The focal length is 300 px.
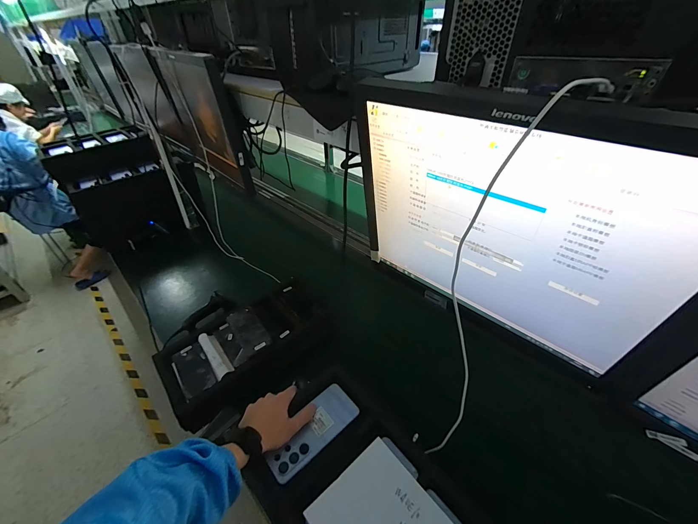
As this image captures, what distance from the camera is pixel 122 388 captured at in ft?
5.155

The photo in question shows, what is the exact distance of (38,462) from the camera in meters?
1.246

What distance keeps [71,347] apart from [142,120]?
1.459 m

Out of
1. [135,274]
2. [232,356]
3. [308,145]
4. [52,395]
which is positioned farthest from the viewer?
[308,145]

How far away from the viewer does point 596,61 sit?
0.361m

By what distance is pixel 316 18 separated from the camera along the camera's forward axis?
56.8 centimetres

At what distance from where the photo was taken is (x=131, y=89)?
3.722ft

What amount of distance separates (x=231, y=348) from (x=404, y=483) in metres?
0.581

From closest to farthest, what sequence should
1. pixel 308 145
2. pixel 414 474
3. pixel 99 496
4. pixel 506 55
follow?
pixel 99 496 → pixel 506 55 → pixel 414 474 → pixel 308 145

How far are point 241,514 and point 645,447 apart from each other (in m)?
1.234

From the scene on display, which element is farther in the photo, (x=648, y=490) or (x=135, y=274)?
(x=135, y=274)

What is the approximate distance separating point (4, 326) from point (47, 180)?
100.5 centimetres

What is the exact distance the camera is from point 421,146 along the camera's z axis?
338 mm

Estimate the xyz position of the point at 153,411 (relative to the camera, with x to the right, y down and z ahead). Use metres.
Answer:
(-0.946, 0.722, 1.430)

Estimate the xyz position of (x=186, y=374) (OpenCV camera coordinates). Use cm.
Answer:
(-42.9, 29.6, 78.0)

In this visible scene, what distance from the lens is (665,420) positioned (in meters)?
0.312

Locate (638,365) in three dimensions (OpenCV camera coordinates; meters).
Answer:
(0.305, 0.109, 0.310)

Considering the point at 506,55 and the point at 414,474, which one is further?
the point at 414,474

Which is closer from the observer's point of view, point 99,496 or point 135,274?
point 99,496

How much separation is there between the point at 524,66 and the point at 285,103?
0.400m

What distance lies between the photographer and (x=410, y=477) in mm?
441

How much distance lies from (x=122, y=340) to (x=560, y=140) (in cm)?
231.6

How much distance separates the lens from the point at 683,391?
0.937 ft
